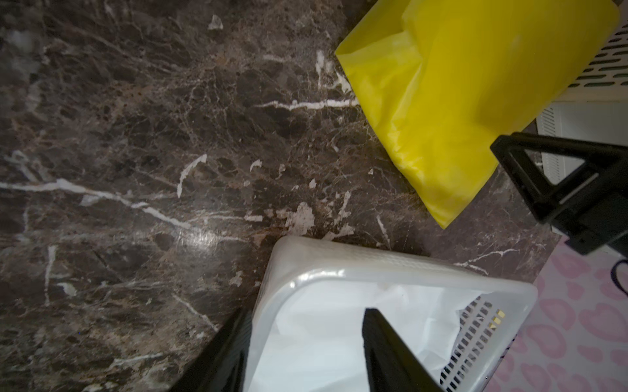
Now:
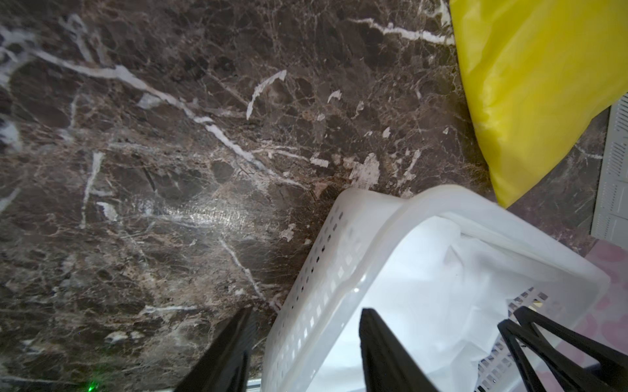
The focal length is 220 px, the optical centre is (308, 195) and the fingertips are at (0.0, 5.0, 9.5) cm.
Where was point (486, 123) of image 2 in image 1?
[401, 164]
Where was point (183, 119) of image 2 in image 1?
[121, 207]
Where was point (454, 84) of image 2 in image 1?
[369, 134]
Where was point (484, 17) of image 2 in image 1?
[374, 85]
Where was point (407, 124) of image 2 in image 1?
[331, 173]
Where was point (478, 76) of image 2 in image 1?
[382, 130]
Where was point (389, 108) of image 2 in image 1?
[310, 165]
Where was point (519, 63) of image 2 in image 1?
[415, 115]
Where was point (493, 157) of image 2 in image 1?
[418, 188]
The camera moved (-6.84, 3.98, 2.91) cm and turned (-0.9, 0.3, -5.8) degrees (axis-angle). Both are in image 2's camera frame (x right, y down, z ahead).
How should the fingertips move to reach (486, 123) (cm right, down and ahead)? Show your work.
Match in image 1: (401, 164)
Lens distortion: small
With the camera's turn undone = (401, 164) rotated by (0.9, -0.3, 5.8) degrees = (403, 170)
Shift in x = 403 - 486 = -83 px
Pixels from centre = 403 - 308 = 95 px
Depth = (focal length · move right - pixels from centre · move ahead) / shift = (220 · (-6.84) - 95 · 2.91) / (-83) = (-1504.8 - 276.45) / (-83) = -1781.25 / (-83) = 21.5 cm
Right of the camera ≈ 17.5 cm
Down from the camera ≈ -6.6 cm
Offset = (right, down, depth) - fingertips = (17.5, -6.6, 21.5) - (0.0, 5.0, 9.5) = (17.5, -11.6, 12.0) cm
Would closing now pinch that exact spot? no
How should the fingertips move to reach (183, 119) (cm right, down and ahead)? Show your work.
Match in image 1: (121, 207)
Lens distortion: small
With the camera's turn undone = (121, 207) rotated by (0.9, -0.3, 5.8) degrees = (119, 184)
Shift in y = 184 - 119 = 65 px
Pixels from centre = 184 - 195 = -11 px
Depth = (focal length · move down - pixels from centre · move ahead) / shift = (220 · 3.98 - (-11) · 2.91) / 65 = (875.6 - (-32.01)) / 65 = 907.61 / 65 = 14.0 cm
Right of the camera ≈ -7.9 cm
Down from the camera ≈ -4.5 cm
Offset = (right, down, depth) - fingertips = (-7.9, -4.5, 14.0) - (0.0, 5.0, 9.5) = (-7.9, -9.5, 4.5) cm
Would closing now pinch that exact spot? no
